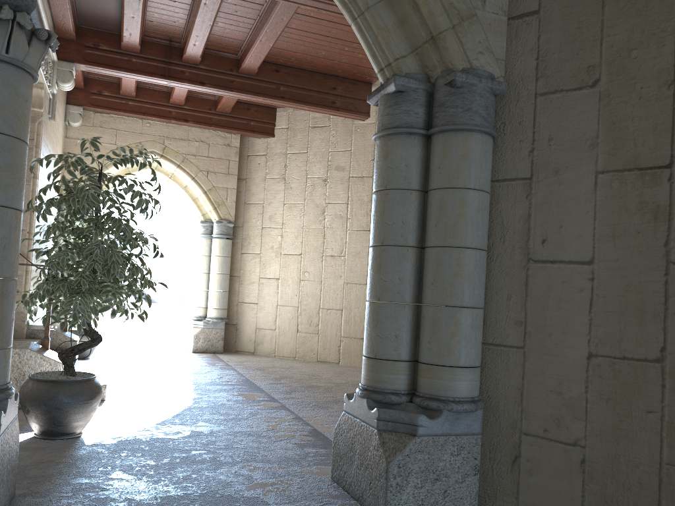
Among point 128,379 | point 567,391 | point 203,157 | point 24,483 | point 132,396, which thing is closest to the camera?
point 567,391

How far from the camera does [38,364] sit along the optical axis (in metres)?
3.73

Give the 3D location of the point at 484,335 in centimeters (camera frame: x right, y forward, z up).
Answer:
(61, 243, -23)

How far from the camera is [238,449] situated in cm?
307

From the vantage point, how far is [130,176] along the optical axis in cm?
753

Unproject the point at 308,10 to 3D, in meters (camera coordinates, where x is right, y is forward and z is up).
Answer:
(-0.26, 5.12, 2.37)

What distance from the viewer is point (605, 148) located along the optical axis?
217 cm

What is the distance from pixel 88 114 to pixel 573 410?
22.5 ft

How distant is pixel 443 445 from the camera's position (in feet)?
7.32

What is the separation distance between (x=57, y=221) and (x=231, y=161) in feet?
15.2

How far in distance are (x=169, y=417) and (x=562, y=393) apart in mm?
2494

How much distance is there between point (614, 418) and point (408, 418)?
0.73 metres

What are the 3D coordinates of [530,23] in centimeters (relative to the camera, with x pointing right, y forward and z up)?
(79, 239, 105)

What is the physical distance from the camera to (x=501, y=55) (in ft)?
7.79

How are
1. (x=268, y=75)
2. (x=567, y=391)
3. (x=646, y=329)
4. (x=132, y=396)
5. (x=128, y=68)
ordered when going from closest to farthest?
(x=646, y=329), (x=567, y=391), (x=132, y=396), (x=128, y=68), (x=268, y=75)

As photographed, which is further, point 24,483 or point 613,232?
point 24,483

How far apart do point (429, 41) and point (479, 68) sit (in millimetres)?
229

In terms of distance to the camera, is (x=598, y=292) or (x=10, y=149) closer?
(x=10, y=149)

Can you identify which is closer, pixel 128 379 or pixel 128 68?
pixel 128 379

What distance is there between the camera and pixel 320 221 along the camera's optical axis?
7525mm

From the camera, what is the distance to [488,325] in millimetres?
2425

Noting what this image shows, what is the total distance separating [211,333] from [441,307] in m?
5.79

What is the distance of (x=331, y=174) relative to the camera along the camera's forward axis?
7496 millimetres
